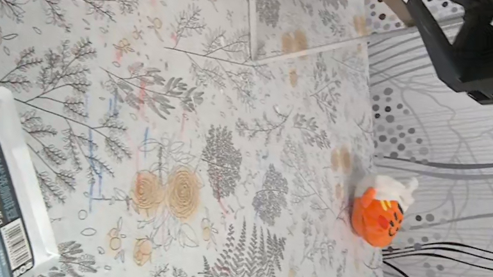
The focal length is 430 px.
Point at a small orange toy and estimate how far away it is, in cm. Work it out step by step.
Position in the image: (386, 197)
Edges: (365, 239), (394, 179)
Apparent span = √((394 − 365)² + (239 − 179)²) = 67 px
Real span ≈ 8.7 cm
Distance = focal length × real span / apparent span = 430 × 8.7 / 67 = 55.8 cm
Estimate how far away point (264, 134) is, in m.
0.457
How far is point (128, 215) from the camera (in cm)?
29.8
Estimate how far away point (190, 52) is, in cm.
37.4
